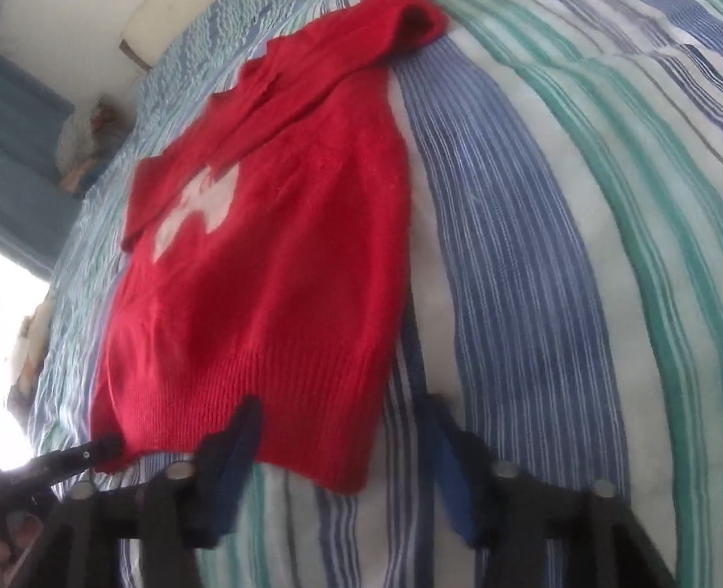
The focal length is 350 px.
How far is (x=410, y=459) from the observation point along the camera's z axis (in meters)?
0.106

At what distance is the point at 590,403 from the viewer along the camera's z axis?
0.274ft

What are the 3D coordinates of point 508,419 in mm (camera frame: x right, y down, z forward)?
(45, 38, 96)

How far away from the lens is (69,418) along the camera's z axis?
30.3 cm

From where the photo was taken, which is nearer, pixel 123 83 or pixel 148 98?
pixel 148 98

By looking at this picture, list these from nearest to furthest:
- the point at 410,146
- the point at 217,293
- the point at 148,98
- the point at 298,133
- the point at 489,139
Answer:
the point at 489,139 → the point at 410,146 → the point at 217,293 → the point at 298,133 → the point at 148,98

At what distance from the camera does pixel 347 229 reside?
15.5cm

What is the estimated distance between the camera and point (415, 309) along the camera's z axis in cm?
12.7

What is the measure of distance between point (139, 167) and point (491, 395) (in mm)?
502

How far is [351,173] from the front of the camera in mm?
171

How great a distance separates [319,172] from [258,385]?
0.118 meters

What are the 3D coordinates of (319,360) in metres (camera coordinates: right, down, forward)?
(-0.016, 0.026, 0.135)

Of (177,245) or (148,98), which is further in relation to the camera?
(148,98)

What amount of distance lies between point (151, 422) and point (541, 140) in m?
0.255

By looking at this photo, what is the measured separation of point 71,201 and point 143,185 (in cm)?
183.7

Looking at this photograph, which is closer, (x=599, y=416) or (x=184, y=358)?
(x=599, y=416)

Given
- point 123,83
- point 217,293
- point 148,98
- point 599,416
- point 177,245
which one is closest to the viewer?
point 599,416

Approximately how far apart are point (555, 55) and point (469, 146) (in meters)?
0.096

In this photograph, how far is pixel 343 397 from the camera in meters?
0.123

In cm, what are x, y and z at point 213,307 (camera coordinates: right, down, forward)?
(-8.4, 0.7, 18.7)

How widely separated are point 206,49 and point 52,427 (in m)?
1.401

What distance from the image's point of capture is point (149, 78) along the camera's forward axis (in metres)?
1.328

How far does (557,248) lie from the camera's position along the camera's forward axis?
105mm
